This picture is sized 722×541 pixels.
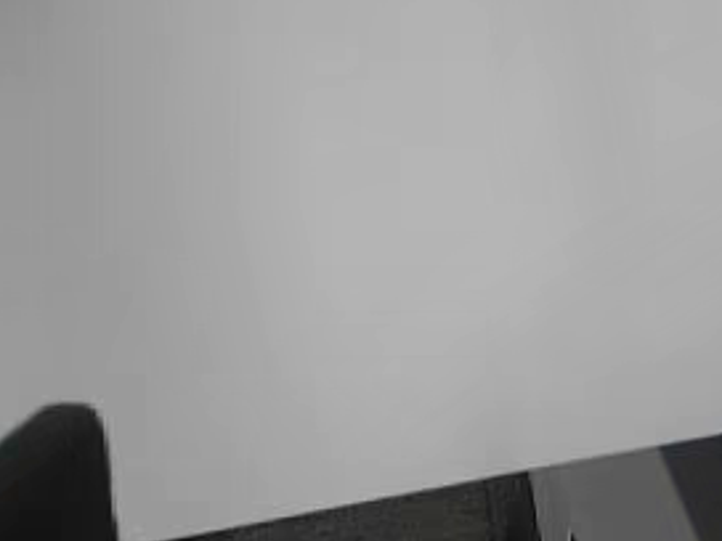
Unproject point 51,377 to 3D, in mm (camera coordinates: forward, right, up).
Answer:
(251, -56, -19)

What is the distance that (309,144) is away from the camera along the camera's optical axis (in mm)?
232

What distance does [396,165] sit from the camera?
0.233m

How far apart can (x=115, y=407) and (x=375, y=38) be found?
0.280 ft

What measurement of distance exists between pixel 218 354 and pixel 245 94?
5.0cm

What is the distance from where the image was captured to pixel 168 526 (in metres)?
0.265

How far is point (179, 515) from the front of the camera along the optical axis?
0.264m

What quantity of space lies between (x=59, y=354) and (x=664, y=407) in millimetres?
114

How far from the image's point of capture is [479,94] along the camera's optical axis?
0.746 feet

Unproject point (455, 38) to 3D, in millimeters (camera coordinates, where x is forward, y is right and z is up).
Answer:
(224, 16, 40)

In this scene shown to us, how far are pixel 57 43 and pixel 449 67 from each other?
6.7cm

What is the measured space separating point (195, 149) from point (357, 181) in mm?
29

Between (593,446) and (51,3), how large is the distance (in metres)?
0.130

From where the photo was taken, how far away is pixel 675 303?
0.795 feet

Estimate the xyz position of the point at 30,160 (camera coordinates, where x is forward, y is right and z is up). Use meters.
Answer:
(0.234, -0.057, 0.020)

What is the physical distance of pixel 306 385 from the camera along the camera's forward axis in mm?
251

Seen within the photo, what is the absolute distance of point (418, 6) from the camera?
0.727 feet

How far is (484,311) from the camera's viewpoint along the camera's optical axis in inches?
9.59
